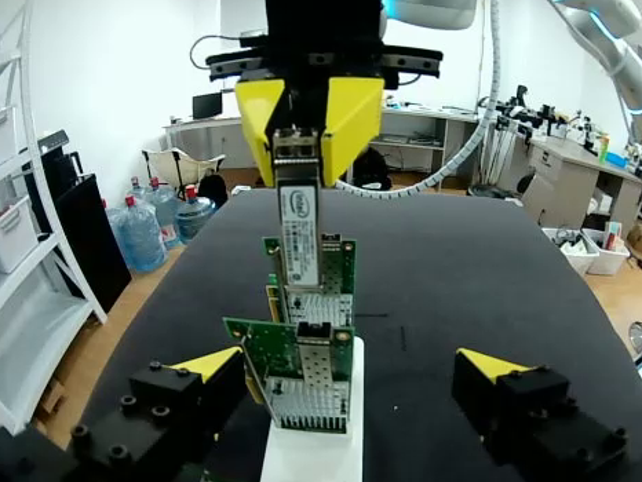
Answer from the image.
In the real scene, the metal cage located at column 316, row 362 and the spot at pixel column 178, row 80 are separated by ten feet, point to point.
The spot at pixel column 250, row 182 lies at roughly nine feet from the camera.
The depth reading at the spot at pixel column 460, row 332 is one foot.
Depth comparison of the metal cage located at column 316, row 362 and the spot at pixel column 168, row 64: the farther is the spot at pixel column 168, row 64.
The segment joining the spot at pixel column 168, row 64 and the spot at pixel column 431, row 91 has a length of eight feet.
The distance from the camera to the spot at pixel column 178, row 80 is eight feet.
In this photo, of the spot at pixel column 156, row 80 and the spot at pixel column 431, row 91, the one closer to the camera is the spot at pixel column 156, row 80.
